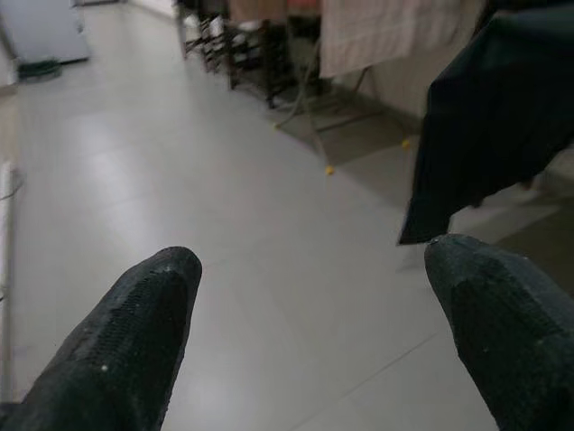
**Which one's further back, the spot at pixel (x=170, y=329) or the spot at pixel (x=328, y=39)?**
The farther one is the spot at pixel (x=328, y=39).

**Say the depth of the spot at pixel (x=165, y=324). [mm]**
About 75 mm from the camera.

**depth of the spot at pixel (x=343, y=44) relative to the spot at pixel (x=460, y=270), how much more
[mm]**
Something like 1105 mm.

**Work out how far the spot at pixel (x=148, y=351) is from the camera's viewpoint. [mm]**
Close to 68 mm.

**Where along the depth axis is the spot at pixel (x=523, y=283), counting from the camera in mm?**
I'd say 70 mm.

**Quick check: how far is the spot at pixel (x=148, y=351) from the spot at pixel (x=165, y=324) in mm?**
8 mm or so.

